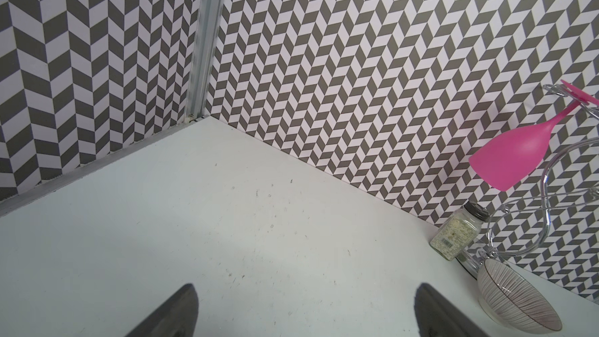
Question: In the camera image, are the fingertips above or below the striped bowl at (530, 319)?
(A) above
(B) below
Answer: A

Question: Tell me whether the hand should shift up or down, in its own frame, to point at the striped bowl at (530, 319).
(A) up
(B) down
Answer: B

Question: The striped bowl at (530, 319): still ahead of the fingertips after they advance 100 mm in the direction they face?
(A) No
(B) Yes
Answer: B

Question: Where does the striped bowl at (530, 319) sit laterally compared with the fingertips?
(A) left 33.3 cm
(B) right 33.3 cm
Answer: B

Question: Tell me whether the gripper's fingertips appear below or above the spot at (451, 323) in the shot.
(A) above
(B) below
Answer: A

